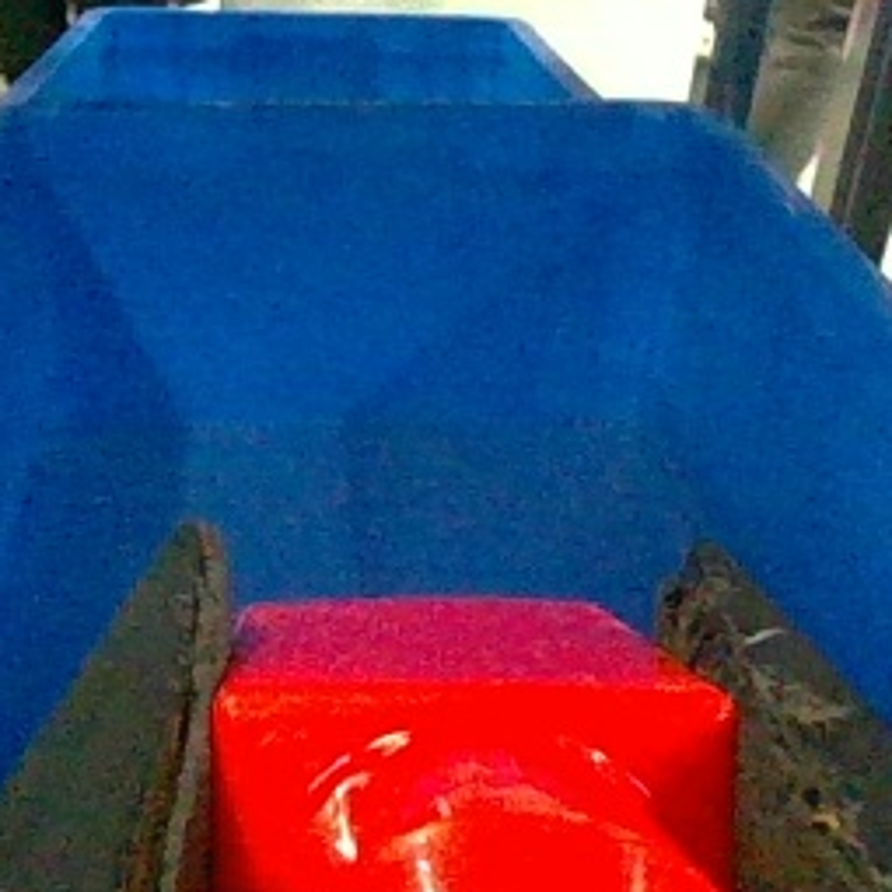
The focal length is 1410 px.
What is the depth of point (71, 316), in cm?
64.4
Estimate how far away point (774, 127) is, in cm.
105.7
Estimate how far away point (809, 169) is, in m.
1.07
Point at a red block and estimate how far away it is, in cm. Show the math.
Location: (470, 788)
Endpoints: (218, 841), (729, 841)
Size in pixels = 729 - 218 = 511 px
Real size ~ 2.7 cm
Depth = focal length * real size / size in pixels = 1410 * 2.7 / 511 = 7.5 cm
